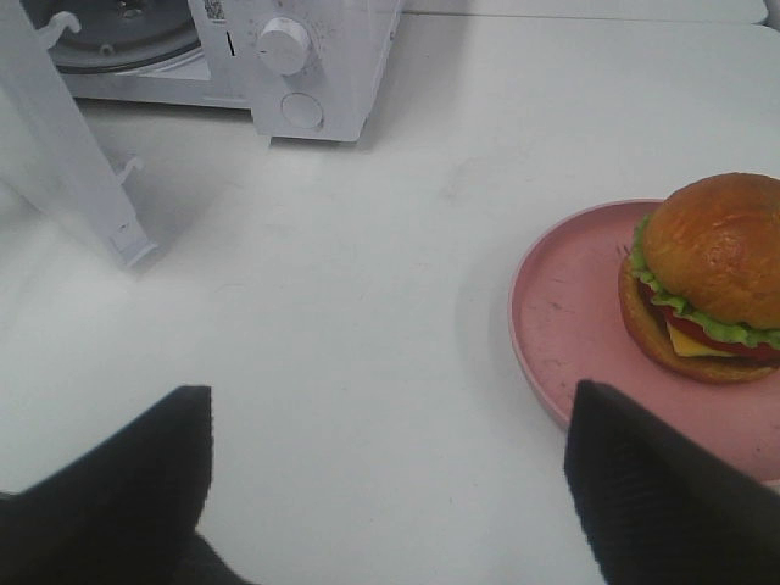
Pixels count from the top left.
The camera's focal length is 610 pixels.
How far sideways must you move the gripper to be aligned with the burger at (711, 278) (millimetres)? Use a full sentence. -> Lining my fingers up with the burger at (711, 278) takes a sideways move of 167 mm to the right.
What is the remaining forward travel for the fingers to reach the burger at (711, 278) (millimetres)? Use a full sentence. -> The approach-axis offset between the TCP and the burger at (711, 278) is 186 mm.
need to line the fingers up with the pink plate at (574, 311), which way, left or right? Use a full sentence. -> To grasp the pink plate at (574, 311), the jaws have to slide right.
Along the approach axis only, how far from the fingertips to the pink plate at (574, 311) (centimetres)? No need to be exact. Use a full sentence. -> The approach-axis offset between the TCP and the pink plate at (574, 311) is 27 cm.
